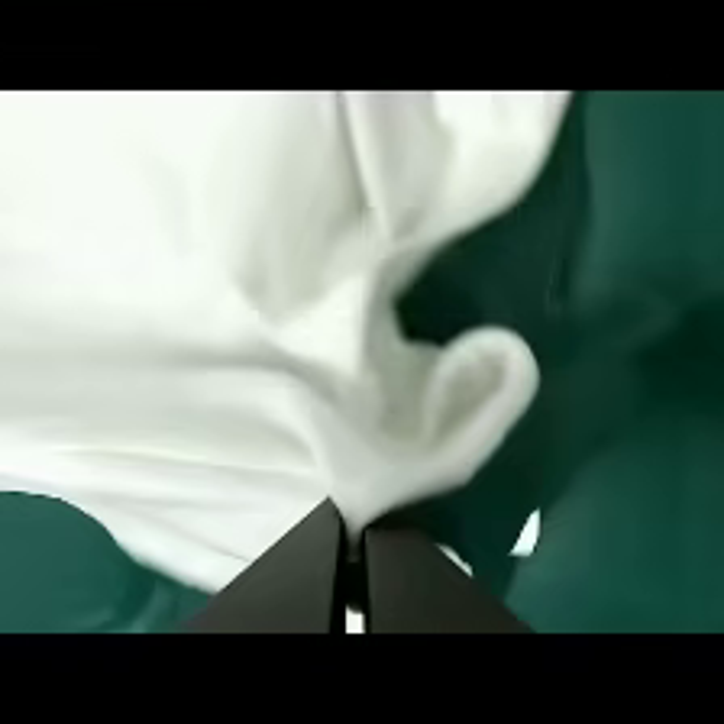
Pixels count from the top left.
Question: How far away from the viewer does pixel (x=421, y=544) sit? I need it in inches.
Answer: ~5.4 in.

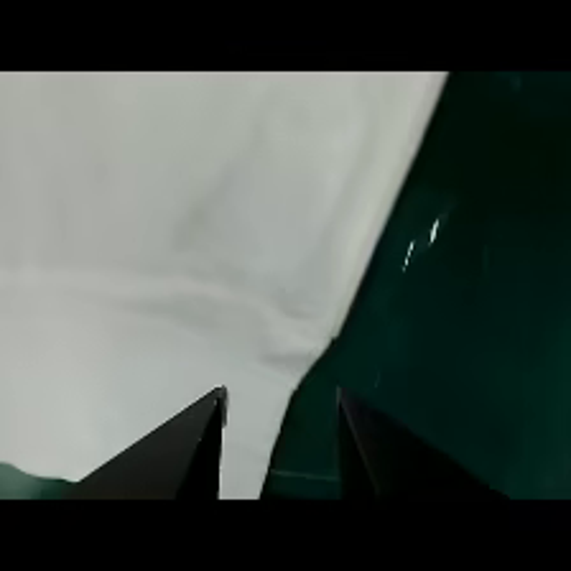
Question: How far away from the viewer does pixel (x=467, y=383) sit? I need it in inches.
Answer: ~10.2 in.

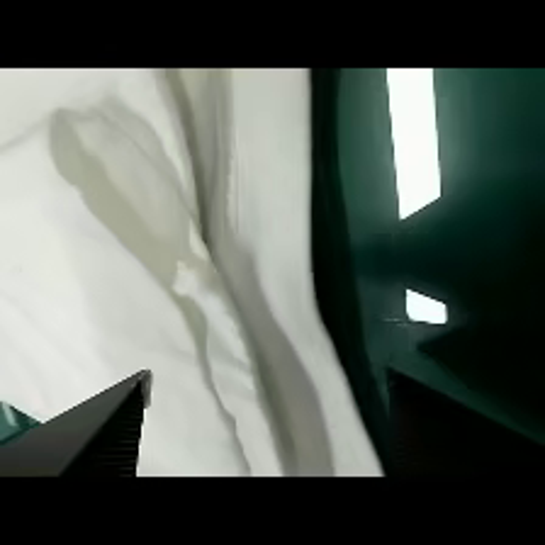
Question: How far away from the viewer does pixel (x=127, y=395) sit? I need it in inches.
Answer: ~5.8 in.

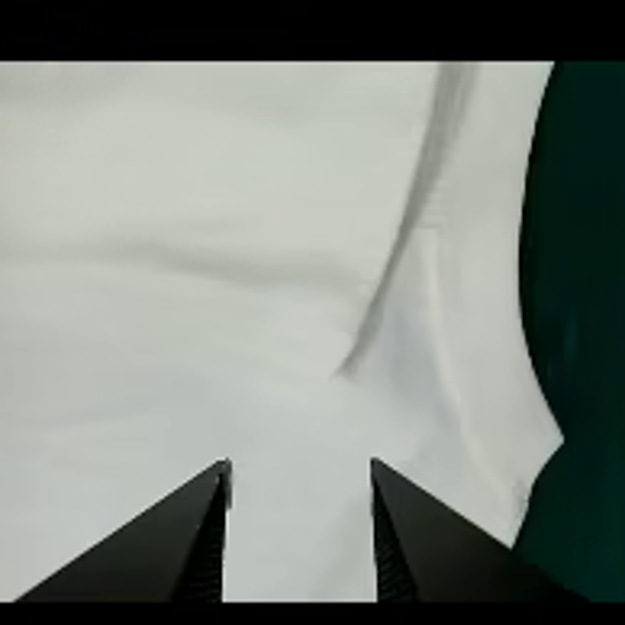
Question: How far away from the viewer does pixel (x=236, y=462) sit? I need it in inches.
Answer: ~12.0 in.

